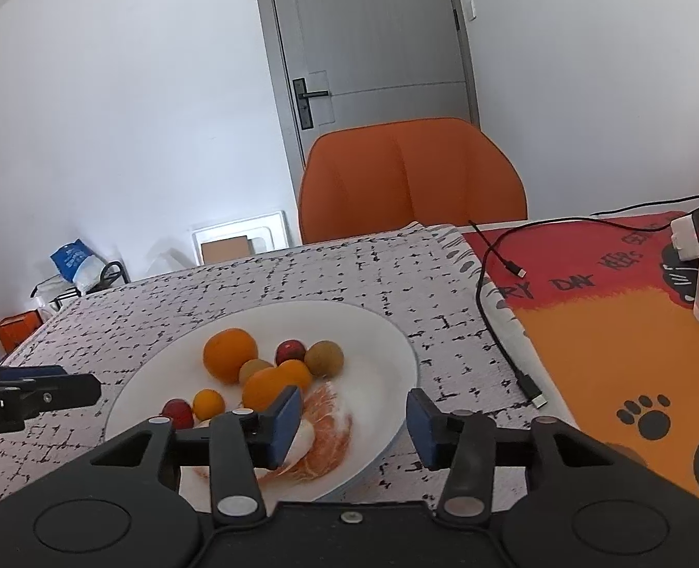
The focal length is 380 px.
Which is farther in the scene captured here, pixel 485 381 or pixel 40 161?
pixel 40 161

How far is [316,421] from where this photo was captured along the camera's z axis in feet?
0.662

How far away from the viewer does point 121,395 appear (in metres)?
0.229

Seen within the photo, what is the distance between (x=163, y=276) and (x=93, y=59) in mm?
1692

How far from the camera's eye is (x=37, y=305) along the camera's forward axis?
1656mm

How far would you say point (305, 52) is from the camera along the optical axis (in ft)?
4.798

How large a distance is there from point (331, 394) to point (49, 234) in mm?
2317

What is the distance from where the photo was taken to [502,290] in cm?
36.0

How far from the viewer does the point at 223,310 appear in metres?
0.407

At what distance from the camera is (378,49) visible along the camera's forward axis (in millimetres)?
1464

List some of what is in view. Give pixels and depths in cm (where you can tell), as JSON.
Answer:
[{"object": "peeled grapefruit segment", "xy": [328, 438], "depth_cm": 19.3}, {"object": "white plate", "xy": [383, 355], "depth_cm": 24.5}, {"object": "black USB cable", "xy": [528, 385]}, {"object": "kumquat", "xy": [208, 404], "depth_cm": 23.5}]

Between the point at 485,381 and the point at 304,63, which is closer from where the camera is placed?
the point at 485,381

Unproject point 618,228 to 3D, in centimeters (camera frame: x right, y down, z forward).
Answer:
(39.0, -8.6, 45.9)

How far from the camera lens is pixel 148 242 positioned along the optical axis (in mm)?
1794

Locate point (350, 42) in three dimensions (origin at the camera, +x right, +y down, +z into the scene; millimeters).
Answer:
(1, -1058, 1447)

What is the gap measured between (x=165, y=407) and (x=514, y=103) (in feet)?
4.668

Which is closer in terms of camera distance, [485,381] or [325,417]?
[325,417]

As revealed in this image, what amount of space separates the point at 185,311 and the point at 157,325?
3.8 centimetres
